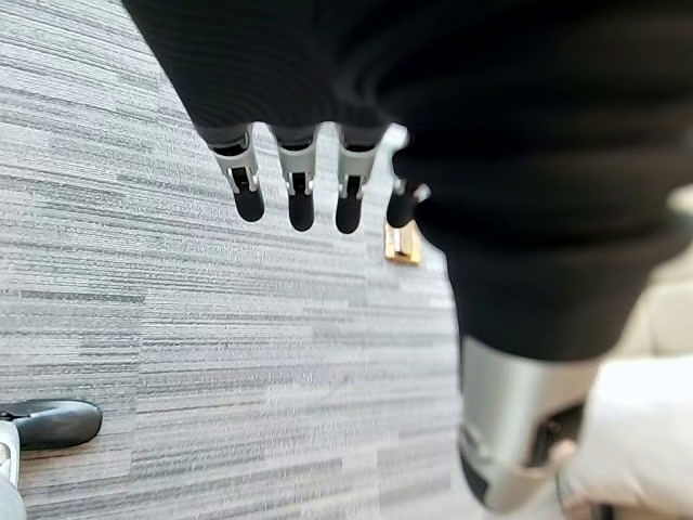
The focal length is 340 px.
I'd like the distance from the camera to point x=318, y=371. Somewhere near 27.5 in.
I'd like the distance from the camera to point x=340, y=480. Somewhere near 26.9 in.
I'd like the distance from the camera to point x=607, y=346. Somewhere near 3.0 in.
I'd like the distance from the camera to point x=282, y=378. Somewhere near 25.9 in.
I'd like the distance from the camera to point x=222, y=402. Somewhere near 23.6 in.
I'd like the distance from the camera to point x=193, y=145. Somewhere near 25.5 in.
